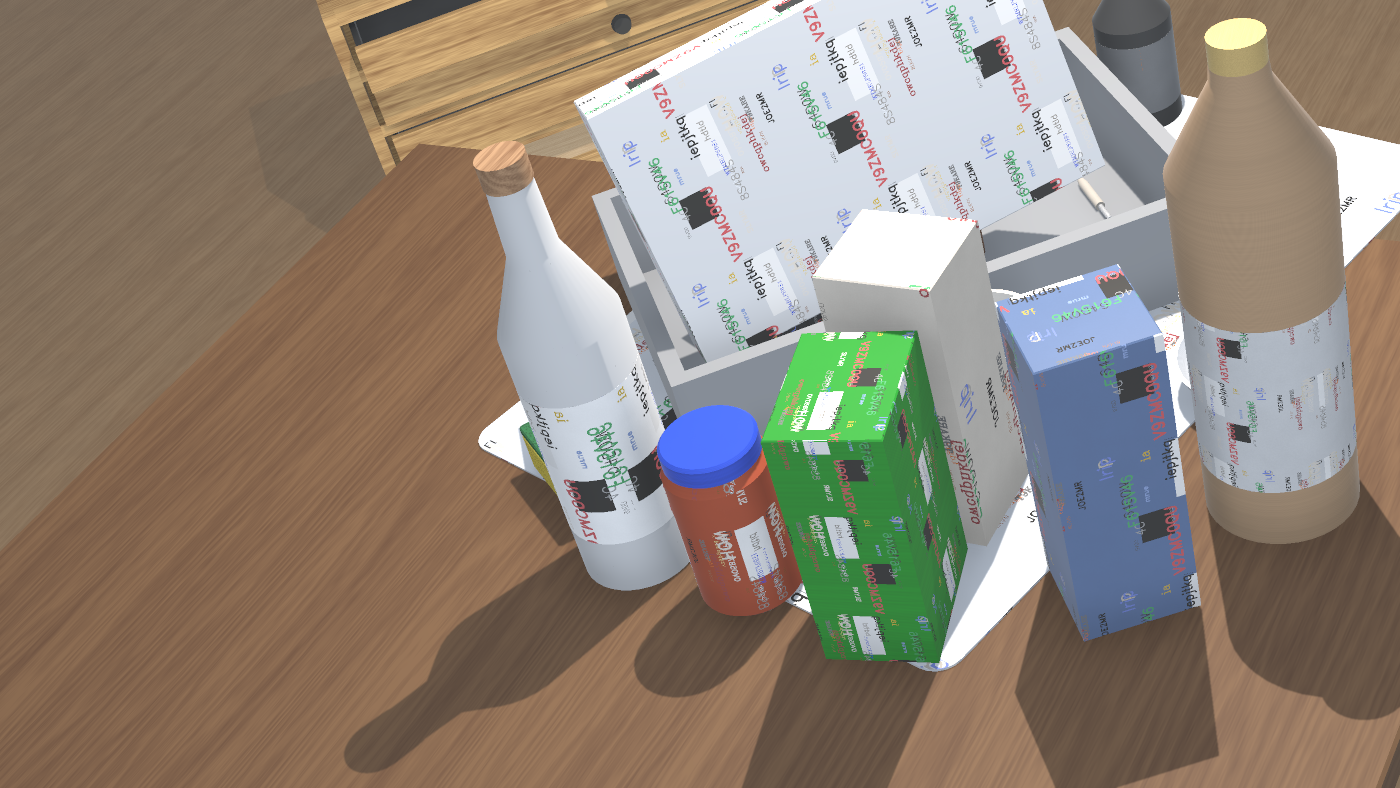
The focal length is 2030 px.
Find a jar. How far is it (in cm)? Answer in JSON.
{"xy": [728, 510], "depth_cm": 116.8}
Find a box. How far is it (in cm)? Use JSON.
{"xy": [1101, 449], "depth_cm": 106.3}
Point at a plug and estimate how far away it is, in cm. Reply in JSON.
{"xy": [1093, 197], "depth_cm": 146.0}
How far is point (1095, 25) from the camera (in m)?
1.496
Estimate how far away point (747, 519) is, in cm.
117.6
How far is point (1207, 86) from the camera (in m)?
1.032
